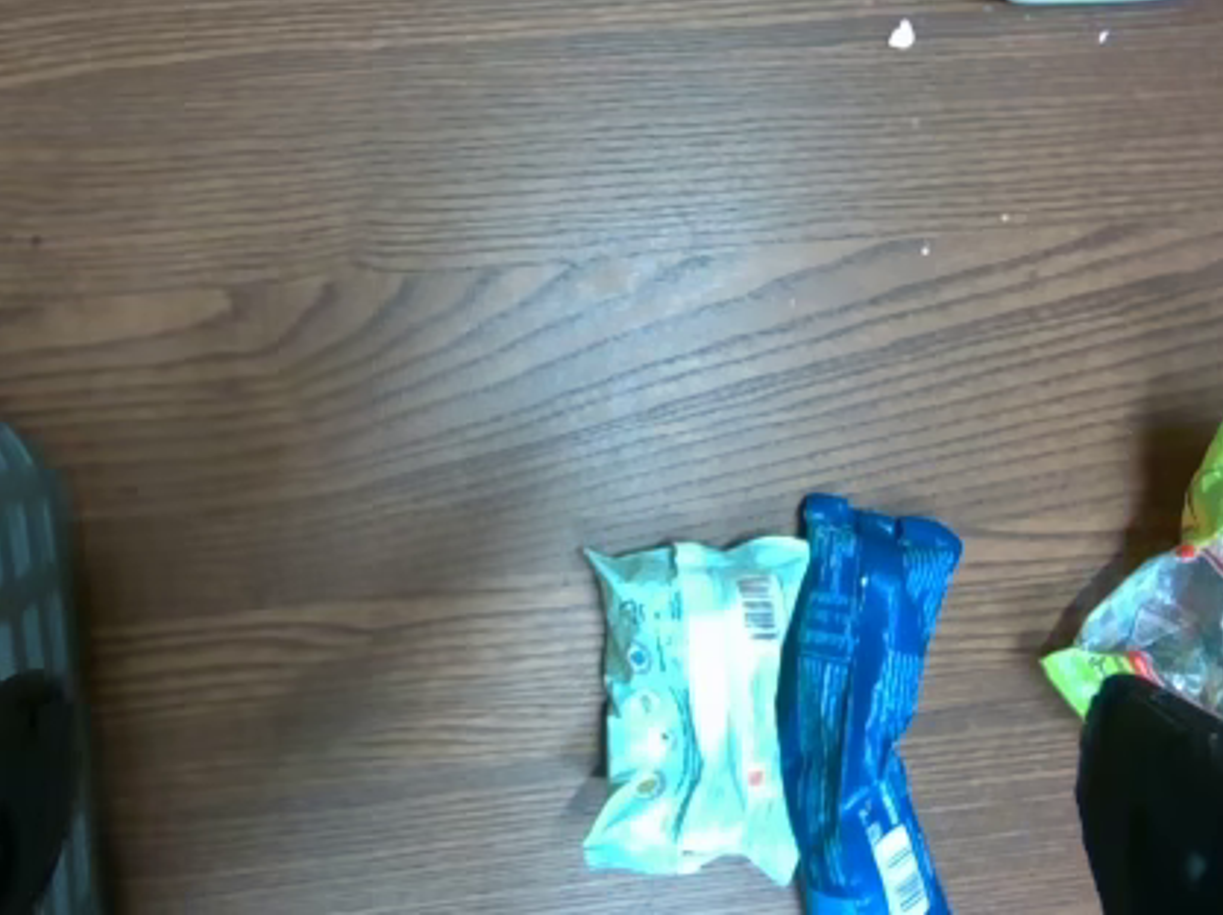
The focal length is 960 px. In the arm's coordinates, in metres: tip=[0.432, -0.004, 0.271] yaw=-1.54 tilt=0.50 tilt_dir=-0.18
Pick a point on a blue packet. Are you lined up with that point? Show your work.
Blue packet: pixel (884, 561)
Going straight down, the gripper lands at: (479, 502)
Gap right in the image ≈ 0.152 m
Gap up in the image ≈ -0.021 m
Image right, in the arm's axes = (cos(yaw), sin(yaw)) = (cos(-1.54), sin(-1.54)) = (0.031, -1.000)
Image up, in the arm's axes = (-sin(yaw), cos(yaw)) = (1.000, 0.031)
Move = gap right × image right + gap up × image up = 0.152 × (0.031, -1.000) + (-0.021) × (1.000, 0.031) = (-0.016, -0.153) m
New position = tip + move = (0.432, -0.004) + (-0.016, -0.153) = (0.416, -0.157) m
Length of the move = √((-0.016)² + (-0.153)²) = 0.154 m
Lined up (within 0.02 m)? 0.154 ≥ 0.02, so no
